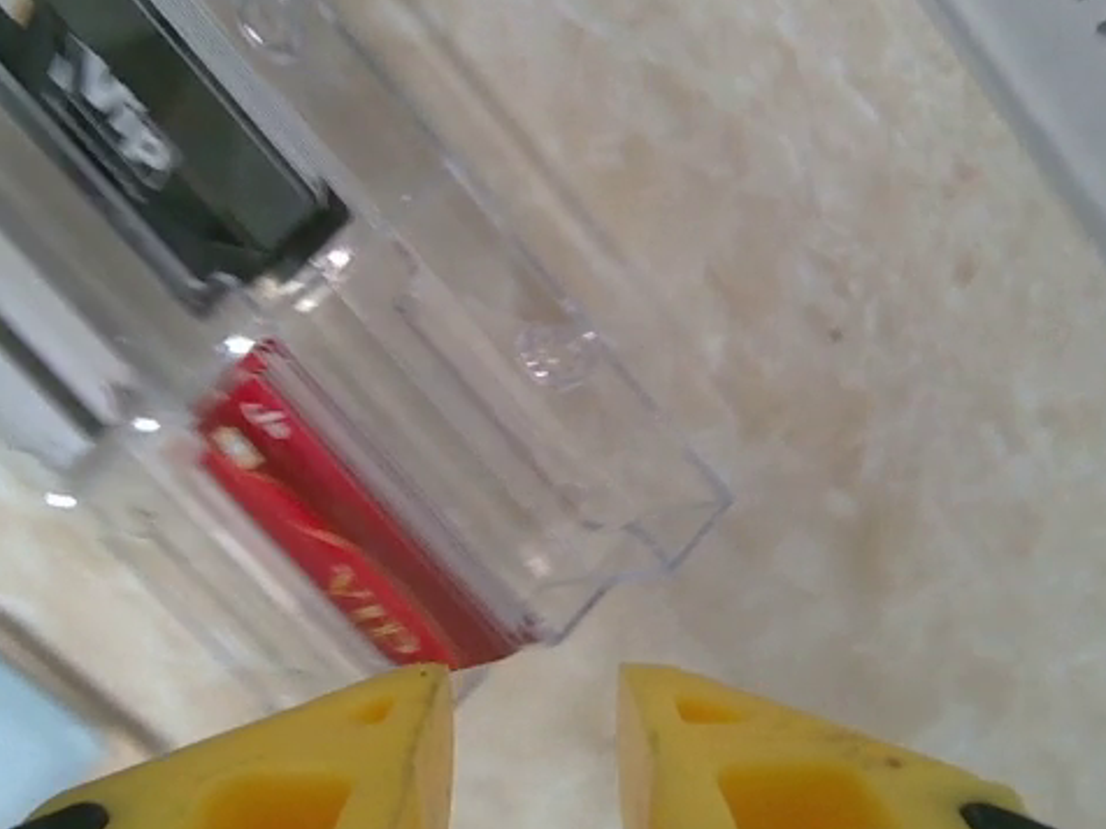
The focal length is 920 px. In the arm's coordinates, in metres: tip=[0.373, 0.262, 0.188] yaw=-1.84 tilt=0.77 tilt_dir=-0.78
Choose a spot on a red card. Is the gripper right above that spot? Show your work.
Red card: at (335, 539)
Going straight down, the gripper lands at: (252, 609)
Error right in the picture ≈ 0.010 m
Error up in the picture ≈ 0.018 m
Picture right, in the arm's axes = (cos(yaw), sin(yaw)) = (cos(-1.84), sin(-1.84)) = (-0.266, -0.964)
Picture up, in the arm's axes = (-sin(yaw), cos(yaw)) = (0.964, -0.266)
Move = error right * picture right + error up * picture up = 0.010 * (-0.266, -0.964) + 0.018 * (0.964, -0.266) = (0.015, -0.014) m
Target = tip + move = (0.373, 0.262) + (0.015, -0.014) = (0.388, 0.248) m
Distance to move = sqrt(0.015^2 + (-0.014)^2) = 0.021 m
Lined up (within 0.02 m)? 0.021 >= 0.02, so no
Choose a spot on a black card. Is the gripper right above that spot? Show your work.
Black card: at (138, 98)
Going straight down, the gripper lands at: (252, 609)
Error right in the picture ≈ -0.042 m
Error up in the picture ≈ 0.106 m
Picture right, in the arm's axes = (cos(yaw), sin(yaw)) = (cos(-1.84), sin(-1.84)) = (-0.266, -0.964)
Picture up, in the arm's axes = (-sin(yaw), cos(yaw)) = (0.964, -0.266)
Move = error right * picture right + error up * picture up = -0.042 * (-0.266, -0.964) + 0.106 * (0.964, -0.266) = (0.113, 0.012) m
Target = tip + move = (0.373, 0.262) + (0.113, 0.012) = (0.486, 0.274) m
Distance to move = sqrt(0.113^2 + 0.012^2) = 0.114 m
Lined up (within 0.02 m)? 0.114 >= 0.02, so no
